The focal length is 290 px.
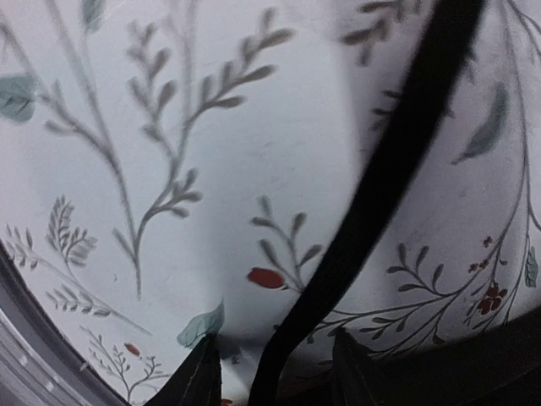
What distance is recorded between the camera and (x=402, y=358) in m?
0.10

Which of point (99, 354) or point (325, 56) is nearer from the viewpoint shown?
point (325, 56)

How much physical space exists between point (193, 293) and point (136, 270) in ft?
0.06

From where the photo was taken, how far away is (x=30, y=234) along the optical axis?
3.00 inches

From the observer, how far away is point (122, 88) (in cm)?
5.8

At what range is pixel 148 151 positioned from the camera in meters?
0.07

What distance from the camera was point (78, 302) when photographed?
0.09 metres

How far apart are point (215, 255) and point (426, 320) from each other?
0.08 m

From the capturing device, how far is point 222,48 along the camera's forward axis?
55 mm

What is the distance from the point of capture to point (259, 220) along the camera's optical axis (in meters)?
0.07

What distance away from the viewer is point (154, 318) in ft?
0.29

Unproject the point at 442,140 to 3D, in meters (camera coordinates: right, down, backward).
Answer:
(0.043, -0.015, -0.063)

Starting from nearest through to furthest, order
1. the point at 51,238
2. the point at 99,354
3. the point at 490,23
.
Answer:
the point at 490,23, the point at 51,238, the point at 99,354

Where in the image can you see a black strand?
(385, 177)

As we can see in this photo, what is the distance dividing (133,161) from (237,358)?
79 millimetres

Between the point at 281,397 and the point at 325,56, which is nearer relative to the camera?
the point at 325,56

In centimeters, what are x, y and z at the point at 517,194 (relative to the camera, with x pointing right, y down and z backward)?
(7.8, -0.2, -6.8)

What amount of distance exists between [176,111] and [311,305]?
0.07 metres
